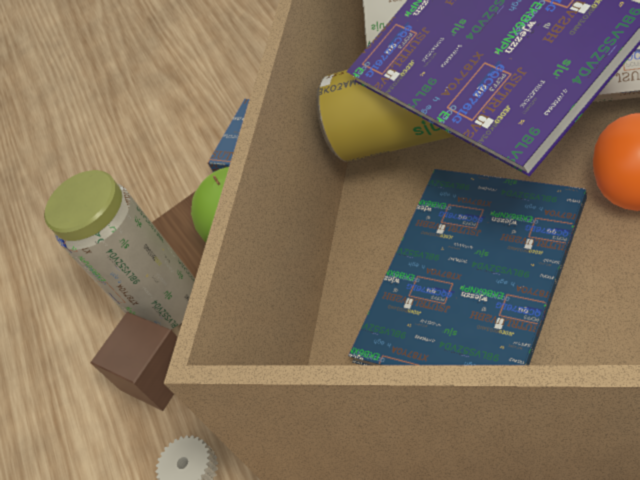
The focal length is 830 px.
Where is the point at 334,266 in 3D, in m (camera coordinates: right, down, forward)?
(0.012, 0.023, 0.702)

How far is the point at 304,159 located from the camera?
66.8 centimetres

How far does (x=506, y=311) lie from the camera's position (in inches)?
24.03

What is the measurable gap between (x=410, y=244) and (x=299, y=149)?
11.9 centimetres

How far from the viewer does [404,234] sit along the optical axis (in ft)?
2.25

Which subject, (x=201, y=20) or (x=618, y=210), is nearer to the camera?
(x=618, y=210)

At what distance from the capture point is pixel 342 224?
728 mm

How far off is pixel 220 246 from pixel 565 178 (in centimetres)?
31.2

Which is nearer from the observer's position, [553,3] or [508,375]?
[508,375]

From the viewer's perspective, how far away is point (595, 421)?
1.382 feet

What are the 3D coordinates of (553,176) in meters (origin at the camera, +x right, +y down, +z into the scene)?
(0.193, -0.053, 0.685)

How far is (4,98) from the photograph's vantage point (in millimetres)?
1038

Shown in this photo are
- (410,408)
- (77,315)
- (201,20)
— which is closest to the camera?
(410,408)

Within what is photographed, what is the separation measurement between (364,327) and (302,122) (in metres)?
0.17

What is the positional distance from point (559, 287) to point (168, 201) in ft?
1.30

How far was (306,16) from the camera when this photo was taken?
0.69m

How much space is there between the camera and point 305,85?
0.68 meters
